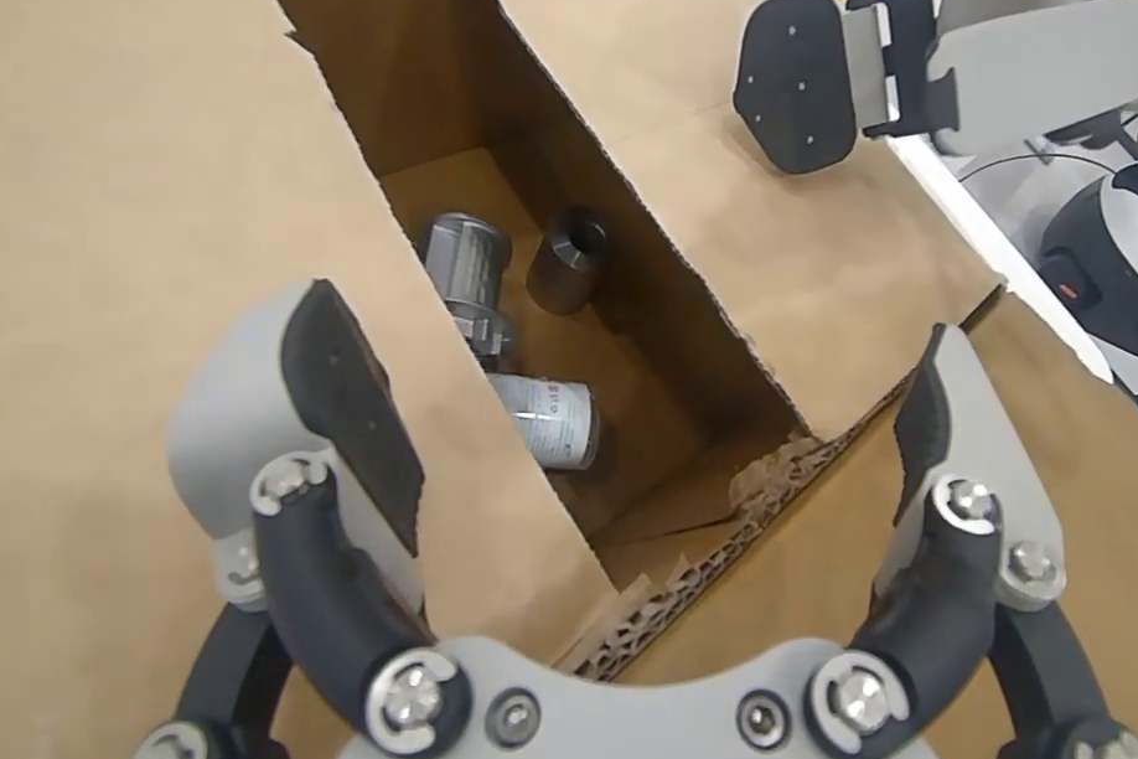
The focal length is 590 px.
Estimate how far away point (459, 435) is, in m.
0.14
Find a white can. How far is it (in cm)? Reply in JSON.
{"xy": [551, 421], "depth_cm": 25.2}
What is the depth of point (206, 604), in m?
0.11
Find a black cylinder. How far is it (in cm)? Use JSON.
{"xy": [567, 261], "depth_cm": 28.6}
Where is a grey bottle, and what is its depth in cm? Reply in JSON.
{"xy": [466, 264], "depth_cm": 27.2}
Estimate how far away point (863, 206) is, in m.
0.22
